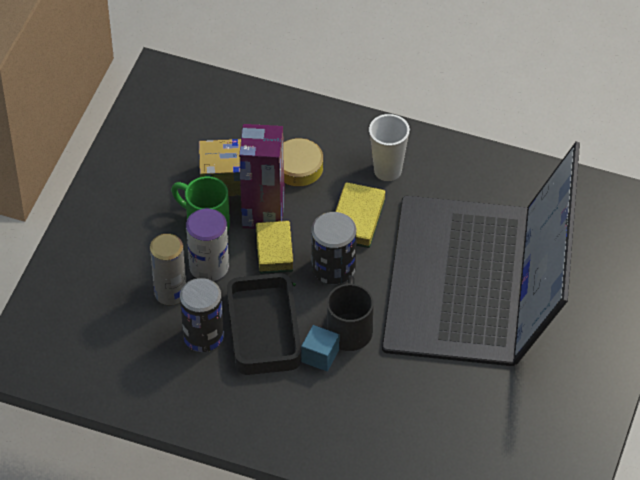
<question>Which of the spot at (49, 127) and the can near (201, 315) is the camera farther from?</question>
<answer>spot at (49, 127)</answer>
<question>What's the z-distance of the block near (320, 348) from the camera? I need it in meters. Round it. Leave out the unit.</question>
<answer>3.8</answer>
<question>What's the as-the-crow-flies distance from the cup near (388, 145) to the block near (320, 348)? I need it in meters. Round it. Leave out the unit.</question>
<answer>0.4</answer>
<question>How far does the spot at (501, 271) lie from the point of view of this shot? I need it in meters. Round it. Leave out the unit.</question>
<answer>3.9</answer>
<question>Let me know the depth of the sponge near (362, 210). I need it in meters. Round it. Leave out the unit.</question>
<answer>4.0</answer>
